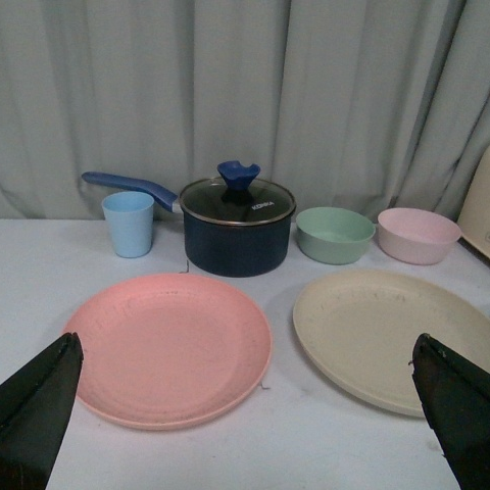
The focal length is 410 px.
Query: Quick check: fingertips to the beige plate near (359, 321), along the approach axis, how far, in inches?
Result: Around 12.0 inches.
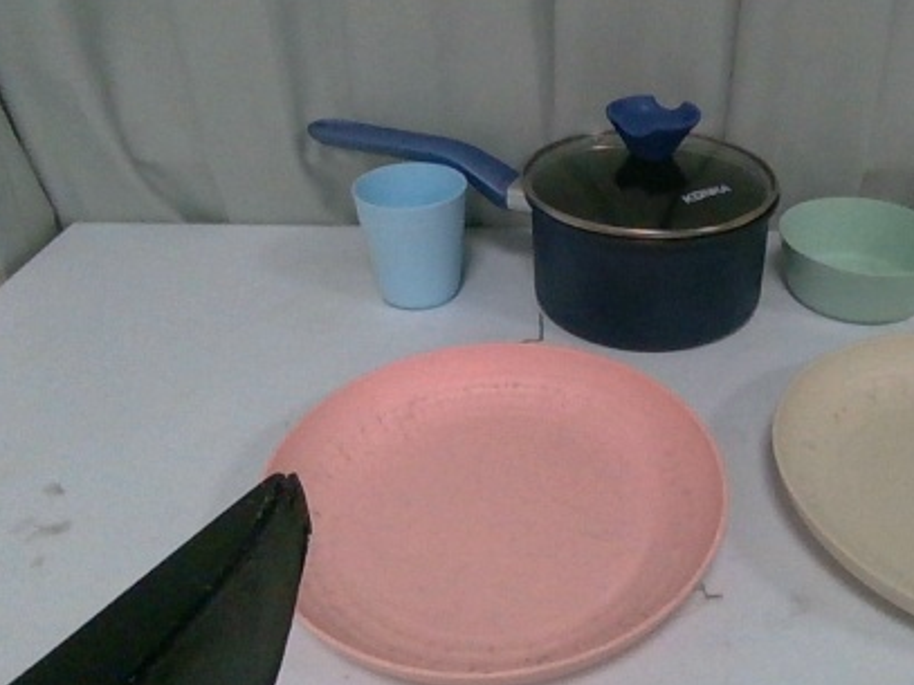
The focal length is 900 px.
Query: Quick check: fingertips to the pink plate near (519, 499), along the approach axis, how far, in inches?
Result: Around 10.6 inches.
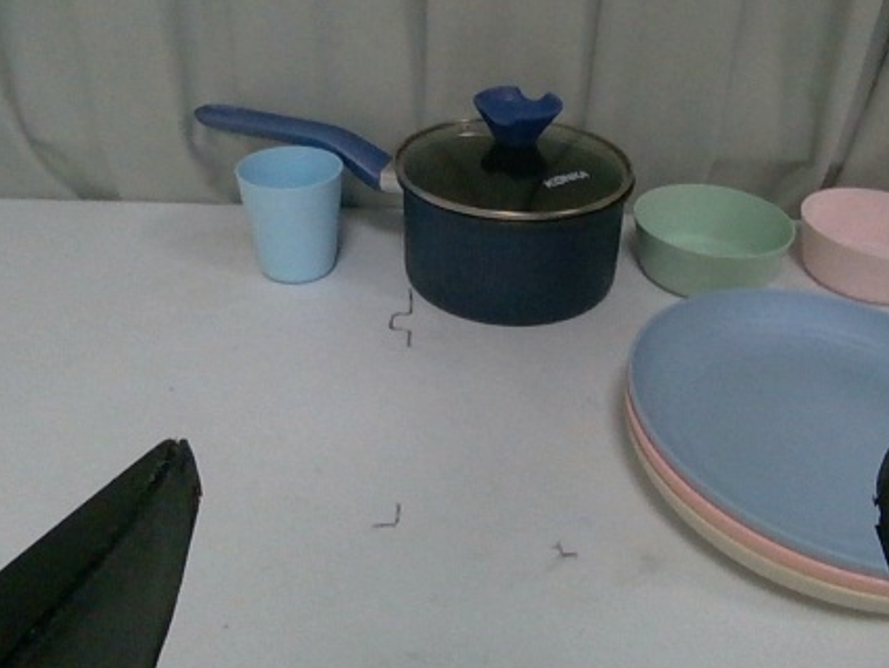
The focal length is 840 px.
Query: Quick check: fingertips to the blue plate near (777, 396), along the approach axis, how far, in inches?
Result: Around 12.5 inches.
